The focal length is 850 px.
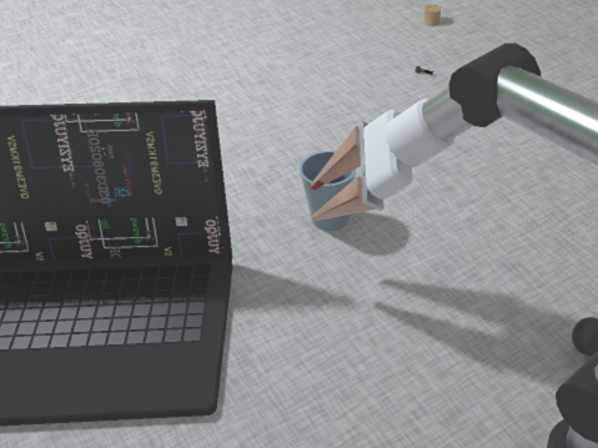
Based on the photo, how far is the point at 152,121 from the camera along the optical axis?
0.895 meters

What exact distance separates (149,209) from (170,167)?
56 mm

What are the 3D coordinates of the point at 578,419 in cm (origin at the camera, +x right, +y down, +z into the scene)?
(22.7, 16.0, 67.3)

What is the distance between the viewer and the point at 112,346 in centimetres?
89.1

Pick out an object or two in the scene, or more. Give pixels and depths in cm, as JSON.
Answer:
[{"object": "laptop", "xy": [70, 265], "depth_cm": 98.5}, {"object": "ball", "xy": [591, 335], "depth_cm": 82.2}]

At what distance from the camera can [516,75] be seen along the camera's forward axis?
697mm

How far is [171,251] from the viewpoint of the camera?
0.972 m

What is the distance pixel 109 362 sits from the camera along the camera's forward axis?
0.875m

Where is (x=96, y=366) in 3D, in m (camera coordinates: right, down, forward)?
(-0.198, 0.141, 0.873)

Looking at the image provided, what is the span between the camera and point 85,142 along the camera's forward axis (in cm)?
91.0

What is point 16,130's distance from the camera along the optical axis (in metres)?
0.906

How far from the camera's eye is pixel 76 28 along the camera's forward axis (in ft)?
4.678

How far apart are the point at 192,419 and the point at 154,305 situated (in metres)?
0.150

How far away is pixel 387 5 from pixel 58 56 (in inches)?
21.17

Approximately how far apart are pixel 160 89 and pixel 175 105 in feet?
1.321
